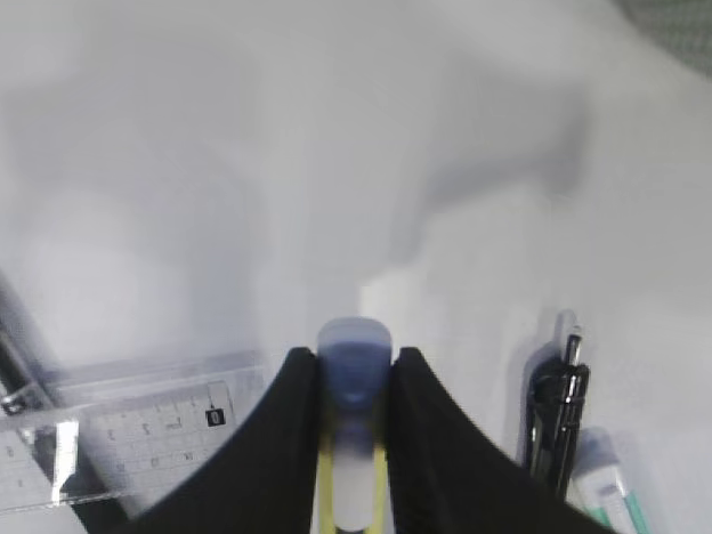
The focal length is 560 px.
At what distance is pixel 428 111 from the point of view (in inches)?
5.84

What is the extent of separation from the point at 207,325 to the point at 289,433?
8.8 centimetres

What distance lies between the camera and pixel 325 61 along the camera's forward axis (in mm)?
144

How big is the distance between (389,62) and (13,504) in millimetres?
168

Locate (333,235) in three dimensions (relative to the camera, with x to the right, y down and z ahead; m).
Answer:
(-0.006, -0.009, 0.158)

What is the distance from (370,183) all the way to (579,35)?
0.214 ft

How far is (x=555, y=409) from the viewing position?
0.165 m

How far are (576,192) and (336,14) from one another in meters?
0.081

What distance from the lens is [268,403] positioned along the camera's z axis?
9.3 cm

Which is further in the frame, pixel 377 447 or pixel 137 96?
pixel 137 96

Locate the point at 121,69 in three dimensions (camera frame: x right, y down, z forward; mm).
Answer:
(-61, -51, 144)

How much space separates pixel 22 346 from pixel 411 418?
0.433 feet

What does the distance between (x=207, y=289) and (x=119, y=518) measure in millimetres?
79

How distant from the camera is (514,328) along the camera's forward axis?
0.167m

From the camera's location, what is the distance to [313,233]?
0.519 feet

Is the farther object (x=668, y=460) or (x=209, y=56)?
(x=668, y=460)

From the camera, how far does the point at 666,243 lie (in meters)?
0.160

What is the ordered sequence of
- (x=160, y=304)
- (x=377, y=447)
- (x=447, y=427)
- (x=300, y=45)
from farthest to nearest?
(x=160, y=304) → (x=300, y=45) → (x=377, y=447) → (x=447, y=427)

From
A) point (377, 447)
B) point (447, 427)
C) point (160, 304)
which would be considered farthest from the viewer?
point (160, 304)

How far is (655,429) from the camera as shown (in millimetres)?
177

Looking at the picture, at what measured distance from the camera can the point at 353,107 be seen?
0.148 meters

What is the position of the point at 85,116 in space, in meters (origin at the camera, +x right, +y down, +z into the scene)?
(-0.072, -0.040, 0.148)

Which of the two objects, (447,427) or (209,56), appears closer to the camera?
(447,427)
